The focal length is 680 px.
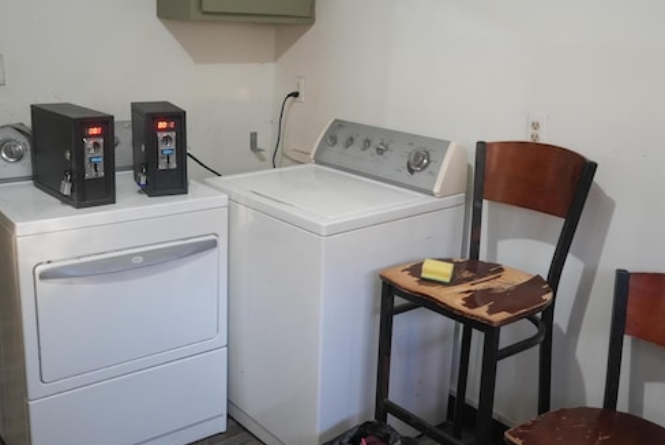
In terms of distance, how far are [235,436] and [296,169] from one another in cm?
98

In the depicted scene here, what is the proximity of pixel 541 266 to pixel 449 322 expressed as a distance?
16.3 inches

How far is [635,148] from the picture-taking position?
1.85 m

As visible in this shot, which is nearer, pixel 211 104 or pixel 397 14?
pixel 397 14

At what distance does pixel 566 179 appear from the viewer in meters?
1.91

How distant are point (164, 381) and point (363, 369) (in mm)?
640

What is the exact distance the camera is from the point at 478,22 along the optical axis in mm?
2161

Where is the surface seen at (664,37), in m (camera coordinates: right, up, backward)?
(0.85, 0.48, -1.75)

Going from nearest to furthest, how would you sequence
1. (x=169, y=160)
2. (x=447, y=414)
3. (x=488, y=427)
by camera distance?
(x=488, y=427)
(x=169, y=160)
(x=447, y=414)

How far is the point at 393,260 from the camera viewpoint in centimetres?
211

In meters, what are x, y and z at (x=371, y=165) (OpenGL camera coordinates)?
(0.14, 0.20, -2.43)

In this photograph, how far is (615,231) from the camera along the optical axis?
1939mm

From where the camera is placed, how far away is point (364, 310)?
207 cm

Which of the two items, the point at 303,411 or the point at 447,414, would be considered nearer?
the point at 303,411

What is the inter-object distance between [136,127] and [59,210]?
1.25ft

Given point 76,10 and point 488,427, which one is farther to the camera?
point 76,10

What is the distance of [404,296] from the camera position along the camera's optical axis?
6.24ft

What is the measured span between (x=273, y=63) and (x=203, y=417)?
5.05ft

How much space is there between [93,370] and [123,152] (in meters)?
0.80

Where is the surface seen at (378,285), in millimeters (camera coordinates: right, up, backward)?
(139, -193, -2083)

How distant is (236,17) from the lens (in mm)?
2532

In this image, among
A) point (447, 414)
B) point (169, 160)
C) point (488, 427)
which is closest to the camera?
point (488, 427)

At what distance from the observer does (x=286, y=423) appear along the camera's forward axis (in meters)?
2.20
